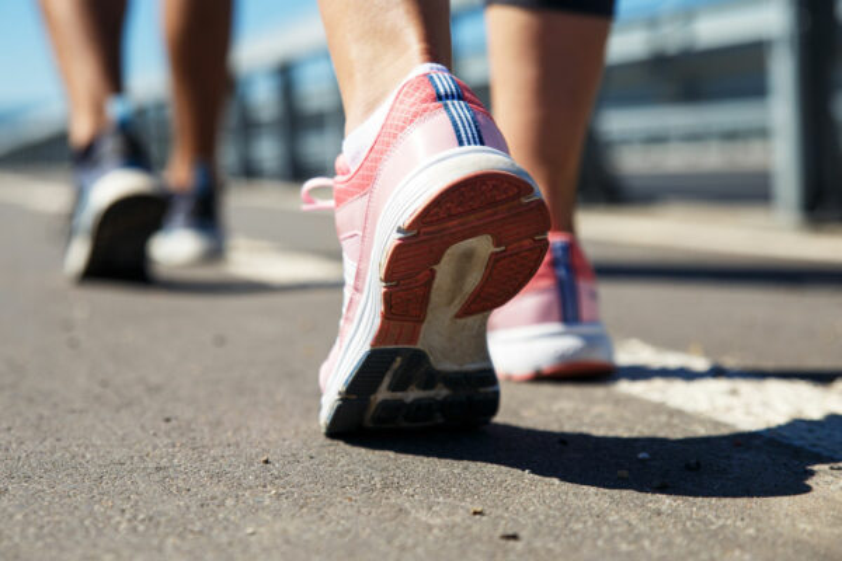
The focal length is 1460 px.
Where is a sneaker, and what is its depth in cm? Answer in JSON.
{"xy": [425, 261], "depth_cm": 80.3}
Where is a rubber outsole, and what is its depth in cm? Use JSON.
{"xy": [416, 292], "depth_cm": 82.0}
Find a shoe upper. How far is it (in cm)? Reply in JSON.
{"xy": [390, 164], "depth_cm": 82.2}
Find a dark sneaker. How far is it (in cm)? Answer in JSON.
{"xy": [112, 209], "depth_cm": 149.9}
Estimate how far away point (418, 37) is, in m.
0.846
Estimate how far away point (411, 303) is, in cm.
82.7
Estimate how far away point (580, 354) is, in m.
1.048
